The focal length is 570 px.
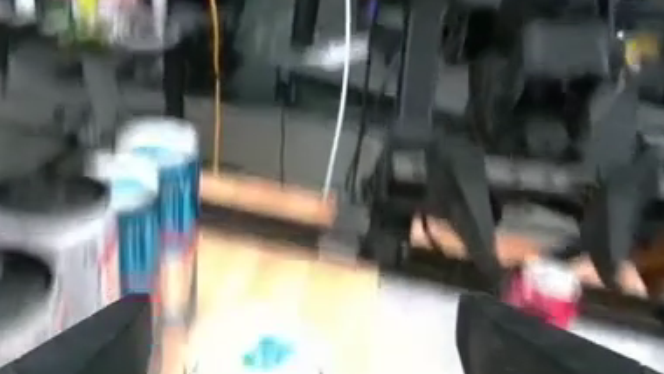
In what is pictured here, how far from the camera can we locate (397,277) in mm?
740

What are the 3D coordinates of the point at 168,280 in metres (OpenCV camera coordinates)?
(-0.106, 0.061, 0.354)

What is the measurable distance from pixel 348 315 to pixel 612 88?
0.741 feet

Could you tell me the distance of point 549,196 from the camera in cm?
36.8

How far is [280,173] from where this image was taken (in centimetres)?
287.9

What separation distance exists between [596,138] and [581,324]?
0.43 m

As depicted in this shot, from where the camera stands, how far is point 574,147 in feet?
1.17

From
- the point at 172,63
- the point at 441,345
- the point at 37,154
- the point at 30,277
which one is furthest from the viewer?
the point at 37,154

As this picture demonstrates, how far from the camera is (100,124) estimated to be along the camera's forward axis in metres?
2.71

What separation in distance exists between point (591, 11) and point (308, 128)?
309.4 centimetres

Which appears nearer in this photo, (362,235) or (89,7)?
(362,235)

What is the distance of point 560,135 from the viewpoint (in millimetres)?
357

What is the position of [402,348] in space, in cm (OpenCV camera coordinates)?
(7.5, 17.6, 62.5)

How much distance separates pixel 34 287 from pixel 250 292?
0.26 m

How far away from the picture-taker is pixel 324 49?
3.933 ft

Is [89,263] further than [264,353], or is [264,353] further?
[89,263]

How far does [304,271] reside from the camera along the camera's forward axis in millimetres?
472

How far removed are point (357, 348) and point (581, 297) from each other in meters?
0.45

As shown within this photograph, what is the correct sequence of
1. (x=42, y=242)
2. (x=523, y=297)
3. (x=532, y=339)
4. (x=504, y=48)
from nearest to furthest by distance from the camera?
1. (x=532, y=339)
2. (x=42, y=242)
3. (x=504, y=48)
4. (x=523, y=297)

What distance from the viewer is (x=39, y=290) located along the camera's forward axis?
17.6cm

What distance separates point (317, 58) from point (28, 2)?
1.61m

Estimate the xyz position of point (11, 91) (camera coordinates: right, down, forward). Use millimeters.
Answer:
(-1953, -588, 3235)

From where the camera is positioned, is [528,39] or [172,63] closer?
[528,39]
